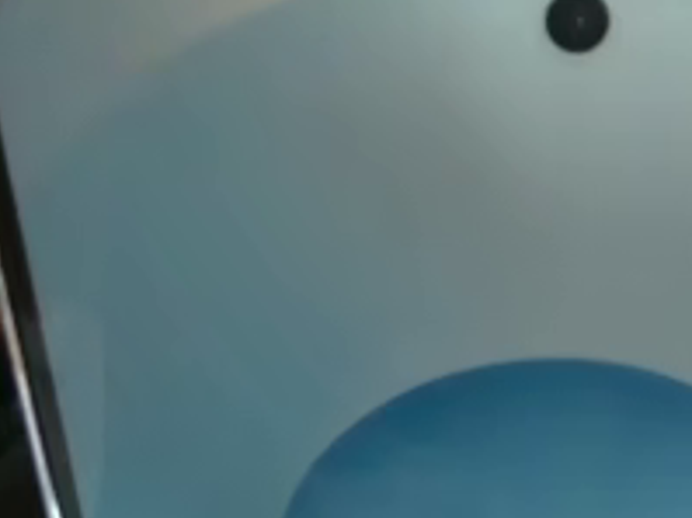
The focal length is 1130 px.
How far is pixel (158, 290) located from pixel (189, 321)? [cm] about 0.3 cm
How far is pixel (405, 408) located from pixel (398, 467)? [cm] about 0.4 cm
How far is pixel (8, 498) located from pixel (248, 380)? [cm] about 40.2 cm
How much distance separates the camera from pixel (189, 321)? [cm] about 7.3 cm
